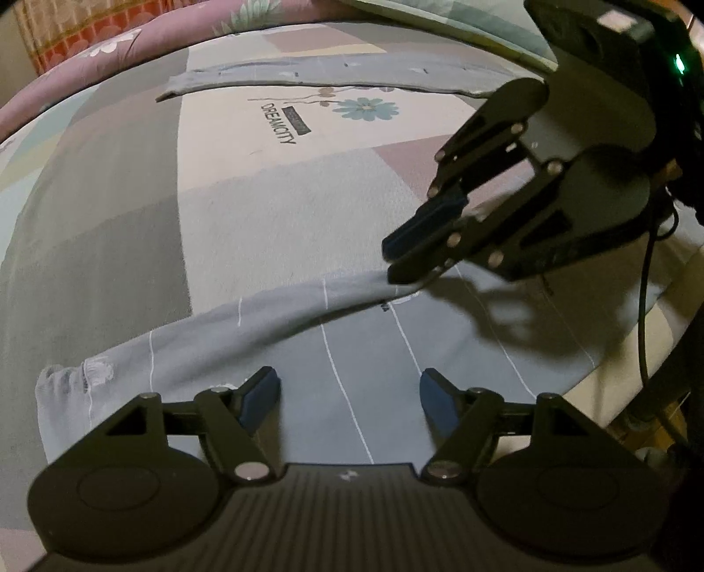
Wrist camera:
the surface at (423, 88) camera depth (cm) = 37
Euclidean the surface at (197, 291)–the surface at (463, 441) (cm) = 17
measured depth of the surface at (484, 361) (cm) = 17
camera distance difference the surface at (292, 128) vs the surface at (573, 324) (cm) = 11
